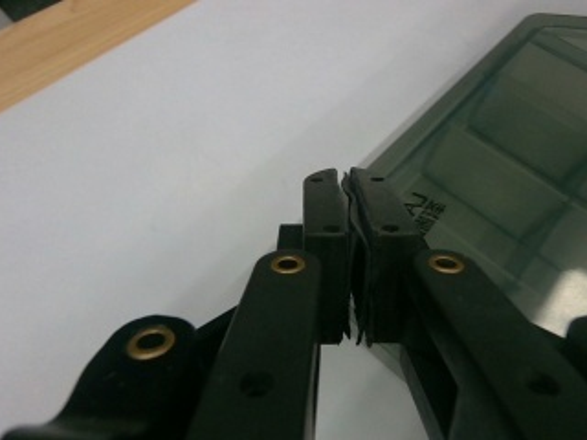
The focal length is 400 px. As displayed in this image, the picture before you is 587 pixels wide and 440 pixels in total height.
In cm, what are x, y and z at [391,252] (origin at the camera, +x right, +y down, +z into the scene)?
(2.1, 0.7, 8.3)

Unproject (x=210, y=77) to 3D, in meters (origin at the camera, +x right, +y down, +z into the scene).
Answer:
(-0.052, -0.090, 0.252)

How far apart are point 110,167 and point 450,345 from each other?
0.676ft

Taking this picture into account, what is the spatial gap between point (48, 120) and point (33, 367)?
0.459 ft

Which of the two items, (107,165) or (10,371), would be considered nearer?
(10,371)

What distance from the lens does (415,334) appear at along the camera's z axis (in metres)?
0.08

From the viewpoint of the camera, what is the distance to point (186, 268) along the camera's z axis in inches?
7.53

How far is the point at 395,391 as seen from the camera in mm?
165

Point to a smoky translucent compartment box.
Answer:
(560, 145)

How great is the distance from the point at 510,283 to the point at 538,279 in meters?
0.01

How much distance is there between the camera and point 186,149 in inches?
8.85

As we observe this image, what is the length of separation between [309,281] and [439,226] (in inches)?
5.75

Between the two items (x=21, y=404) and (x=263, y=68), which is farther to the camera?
(x=263, y=68)

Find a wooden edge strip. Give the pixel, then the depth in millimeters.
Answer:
[26,59], 285 millimeters

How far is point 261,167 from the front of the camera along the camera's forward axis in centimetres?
21.9

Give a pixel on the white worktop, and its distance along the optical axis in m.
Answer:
(129, 184), 0.214 m

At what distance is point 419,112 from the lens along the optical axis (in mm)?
238

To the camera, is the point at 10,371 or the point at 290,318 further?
the point at 10,371

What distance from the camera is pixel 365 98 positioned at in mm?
244

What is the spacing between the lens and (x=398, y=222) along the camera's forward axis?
8.7cm
